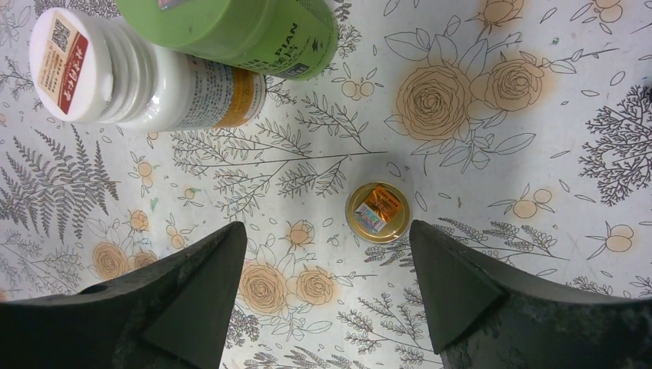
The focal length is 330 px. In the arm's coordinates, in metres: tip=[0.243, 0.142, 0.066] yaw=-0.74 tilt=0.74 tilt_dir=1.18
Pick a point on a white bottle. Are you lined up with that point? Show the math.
White bottle: at (111, 78)
Going straight down, the gripper lands at: (353, 204)
Error right in the image ≈ -0.062 m
Error up in the image ≈ 0.062 m
Image right, in the arm's axes = (cos(yaw), sin(yaw)) = (cos(-0.74), sin(-0.74)) = (0.738, -0.674)
Image up, in the arm's axes = (-sin(yaw), cos(yaw)) = (0.674, 0.738)
Move = error right × image right + error up × image up = -0.062 × (0.738, -0.674) + 0.062 × (0.674, 0.738) = (-0.004, 0.088) m
New position = tip + move = (0.243, 0.142) + (-0.004, 0.088) = (0.239, 0.230) m
Distance to move = √((-0.004)² + 0.088²) = 0.088 m
Lined up (within 0.02 m)? 0.088 ≥ 0.02, so no
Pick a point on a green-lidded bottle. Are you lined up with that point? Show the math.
Green-lidded bottle: at (265, 36)
Going straight down, the gripper lands at: (353, 204)
Error right in the image ≈ -0.017 m
Error up in the image ≈ 0.078 m
Image right, in the arm's axes = (cos(yaw), sin(yaw)) = (cos(-0.74), sin(-0.74)) = (0.738, -0.674)
Image up, in the arm's axes = (-sin(yaw), cos(yaw)) = (0.674, 0.738)
Move = error right × image right + error up × image up = -0.017 × (0.738, -0.674) + 0.078 × (0.674, 0.738) = (0.040, 0.069) m
New position = tip + move = (0.243, 0.142) + (0.040, 0.069) = (0.283, 0.211) m
Distance to move = √(0.040² + 0.069²) = 0.080 m
Lined up (within 0.02 m)? 0.080 ≥ 0.02, so no
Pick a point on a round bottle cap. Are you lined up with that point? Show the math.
Round bottle cap: at (68, 49)
Going straight down, the gripper lands at: (353, 204)
Error right in the image ≈ -0.079 m
Error up in the image ≈ 0.073 m
Image right, in the arm's axes = (cos(yaw), sin(yaw)) = (cos(-0.74), sin(-0.74)) = (0.738, -0.674)
Image up, in the arm's axes = (-sin(yaw), cos(yaw)) = (0.674, 0.738)
Move = error right × image right + error up × image up = -0.079 × (0.738, -0.674) + 0.073 × (0.674, 0.738) = (-0.009, 0.107) m
New position = tip + move = (0.243, 0.142) + (-0.009, 0.107) = (0.234, 0.249) m
Distance to move = √((-0.009)² + 0.107²) = 0.107 m
Lined up (within 0.02 m)? 0.107 ≥ 0.02, so no
